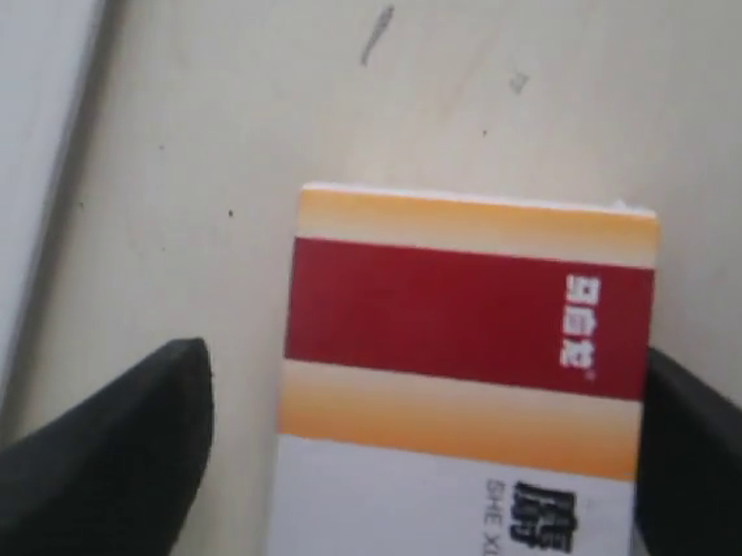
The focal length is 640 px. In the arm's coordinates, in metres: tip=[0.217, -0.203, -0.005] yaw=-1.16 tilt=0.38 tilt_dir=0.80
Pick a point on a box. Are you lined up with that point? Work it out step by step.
Box: pixel (468, 365)
Spot straight below the gripper: (422, 388)
Error right in the image ≈ 0.010 m
Error up in the image ≈ 0.010 m
Image right, in the arm's axes = (cos(yaw), sin(yaw)) = (cos(-1.16), sin(-1.16)) = (0.399, -0.917)
Image up, in the arm's axes = (-sin(yaw), cos(yaw)) = (0.917, 0.399)
Move = error right × image right + error up × image up = 0.010 × (0.399, -0.917) + 0.010 × (0.917, 0.399) = (0.013, -0.005) m
Target = tip + move = (0.217, -0.203) + (0.013, -0.005) = (0.230, -0.208) m
Length of the move = √(0.013² + (-0.005)²) = 0.014 m
Lined up (within 0.02 m)? 0.014 < 0.02, so yes
